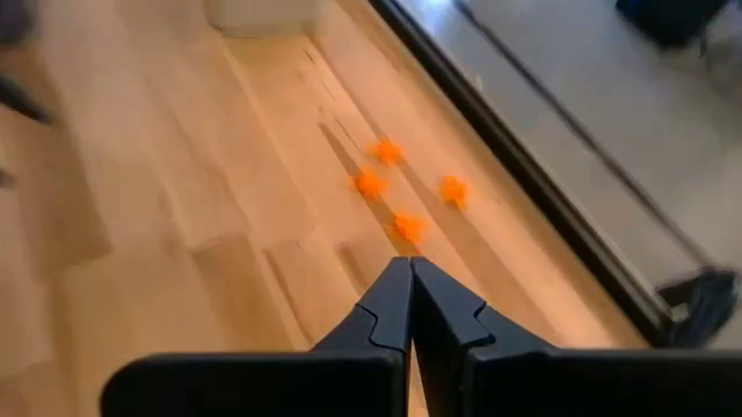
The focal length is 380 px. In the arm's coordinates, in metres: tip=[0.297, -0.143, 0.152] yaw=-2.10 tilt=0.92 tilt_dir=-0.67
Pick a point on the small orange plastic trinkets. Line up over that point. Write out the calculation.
Small orange plastic trinkets: at (370, 183)
Spot straight below the gripper: (349, 366)
Offset right in the image ~ 0.012 m
Offset up in the image ~ 0.145 m
Image right, in the arm's axes = (cos(yaw), sin(yaw)) = (cos(-2.10), sin(-2.10)) = (-0.505, -0.863)
Image up, in the arm's axes = (-sin(yaw), cos(yaw)) = (0.863, -0.505)
Move = offset right * image right + offset up * image up = 0.012 * (-0.505, -0.863) + 0.145 * (0.863, -0.505) = (0.119, -0.084) m
New position = tip + move = (0.297, -0.143) + (0.119, -0.084) = (0.416, -0.227) m
Length of the move = sqrt(0.119**2 + (-0.084)**2) = 0.146 m
Already lined up (within 0.02 m)? 0.146 >= 0.02, so no
